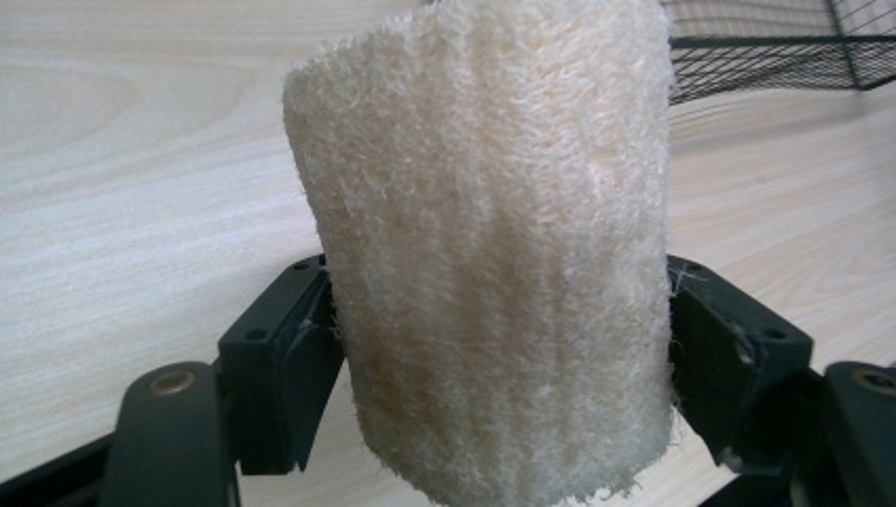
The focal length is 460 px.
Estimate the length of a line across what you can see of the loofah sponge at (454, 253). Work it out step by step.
Real size ~ 5.2 cm
Edges: (328, 253), (664, 253)
Size in pixels = 664 - 328 = 336 px
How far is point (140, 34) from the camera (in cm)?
17.2
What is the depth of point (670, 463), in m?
0.237
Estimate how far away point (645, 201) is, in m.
0.065
